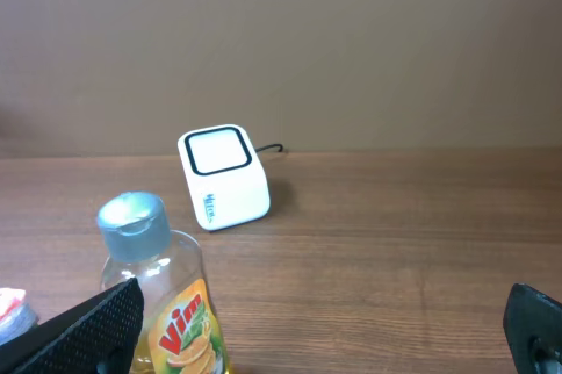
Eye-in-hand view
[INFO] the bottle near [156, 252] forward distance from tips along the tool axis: 0.08 m
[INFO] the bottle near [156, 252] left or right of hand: left
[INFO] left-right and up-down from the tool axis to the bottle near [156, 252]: 0.09 m left, 0.05 m down
